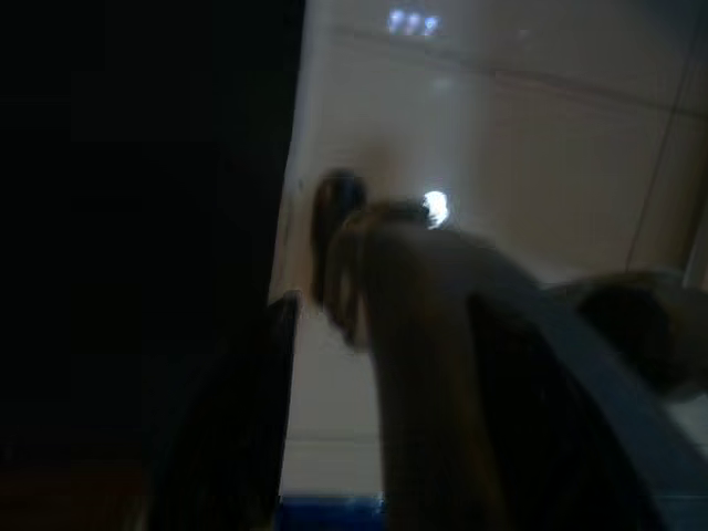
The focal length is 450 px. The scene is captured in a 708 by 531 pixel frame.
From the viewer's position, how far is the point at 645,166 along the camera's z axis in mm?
651

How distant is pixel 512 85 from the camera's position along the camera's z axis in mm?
591

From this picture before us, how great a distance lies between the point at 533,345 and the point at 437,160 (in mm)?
547

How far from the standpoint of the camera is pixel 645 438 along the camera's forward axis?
0.101m

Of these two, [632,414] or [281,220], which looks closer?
[632,414]

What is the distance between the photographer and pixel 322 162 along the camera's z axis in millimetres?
571

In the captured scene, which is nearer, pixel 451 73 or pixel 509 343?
pixel 509 343

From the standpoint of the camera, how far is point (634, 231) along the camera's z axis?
2.245 ft

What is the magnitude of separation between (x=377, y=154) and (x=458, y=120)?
0.383ft

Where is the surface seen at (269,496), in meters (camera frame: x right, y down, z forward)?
(-0.015, 0.040, 0.077)

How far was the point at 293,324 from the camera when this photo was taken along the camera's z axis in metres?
0.102

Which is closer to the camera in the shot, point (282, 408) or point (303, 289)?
point (282, 408)

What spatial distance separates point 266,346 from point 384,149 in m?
0.529

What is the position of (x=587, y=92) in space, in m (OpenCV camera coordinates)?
(0.313, -0.229, 0.610)

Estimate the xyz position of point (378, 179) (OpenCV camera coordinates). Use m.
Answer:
(0.027, -0.106, 0.587)

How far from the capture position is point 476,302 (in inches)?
4.08

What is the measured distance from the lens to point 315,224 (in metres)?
0.579

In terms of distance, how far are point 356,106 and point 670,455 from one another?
0.535 metres

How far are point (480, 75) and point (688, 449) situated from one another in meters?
0.565

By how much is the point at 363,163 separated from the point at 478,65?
0.639 feet

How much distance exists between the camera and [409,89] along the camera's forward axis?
1.889 ft
